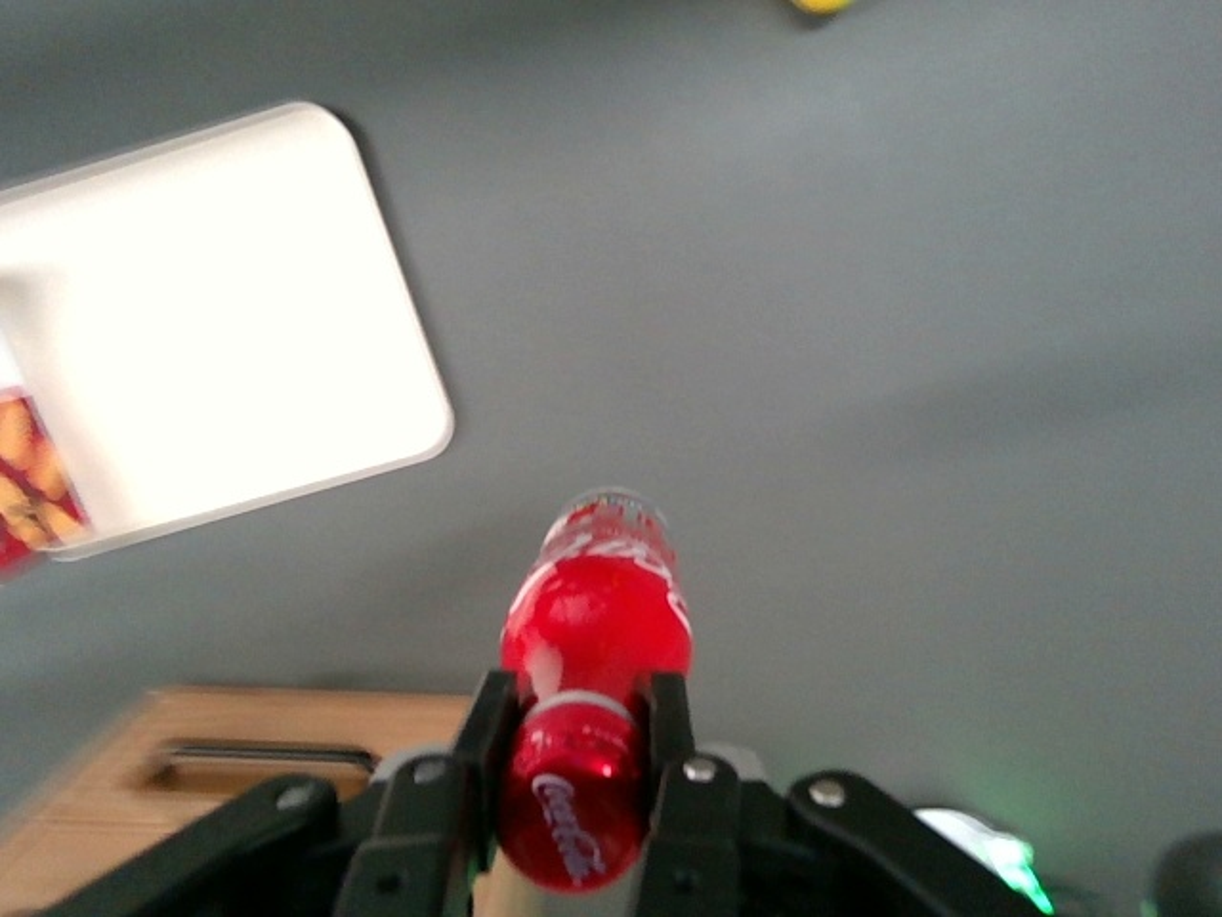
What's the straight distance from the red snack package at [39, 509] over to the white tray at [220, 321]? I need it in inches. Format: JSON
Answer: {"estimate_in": 8}
